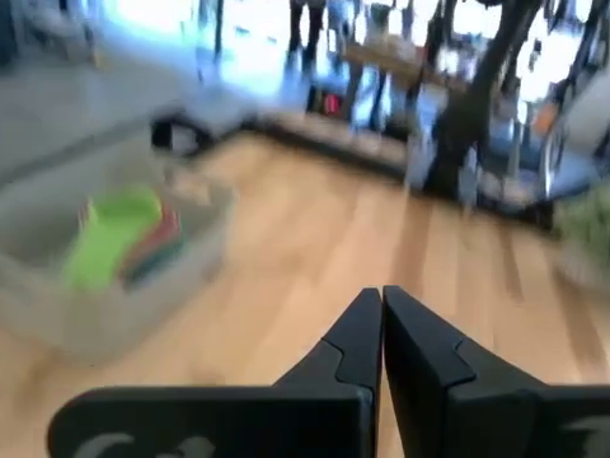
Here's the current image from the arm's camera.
distance camera pixel column 353, row 143
Give it in mm. A rough figure will do. Digits only.
843
What's the range from the camera to pixel column 93, row 19? Give it in mm. A rough figure will do. Digits only.
4343
Which would the camera see as farther away: pixel column 81, row 384 or pixel column 104, row 28?
pixel column 104, row 28
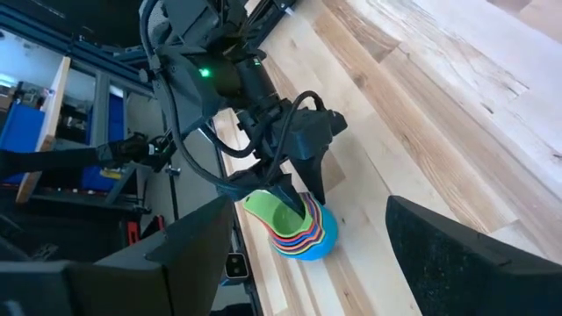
distance camera pixel column 342, row 38
Give it in mm. A rough figure will do. Digits only.
477
What's the range from the camera to pixel column 374, row 213? Give it in mm. A rough figure will do. Digits only.
363
Which would the camera see as farther away: pixel column 500, row 53 or pixel column 145, row 228?
pixel column 145, row 228
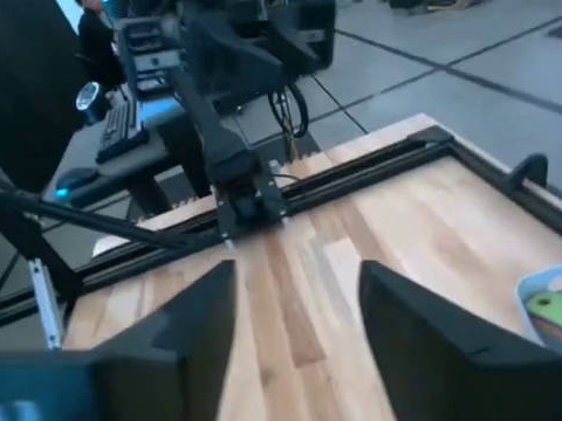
distance camera pixel column 358, row 375
Give it in mm. A rough figure will do. Digits only.
413
What's the range from the camera to pixel column 247, row 159? Give it in mm. A rough figure will do. Digits only.
631
Which would the camera see as farther away: pixel column 187, row 26 or pixel column 309, row 215?
pixel column 309, row 215
